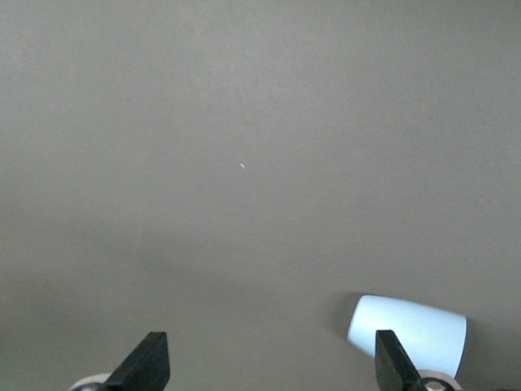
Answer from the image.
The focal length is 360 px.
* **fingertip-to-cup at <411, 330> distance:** 22cm
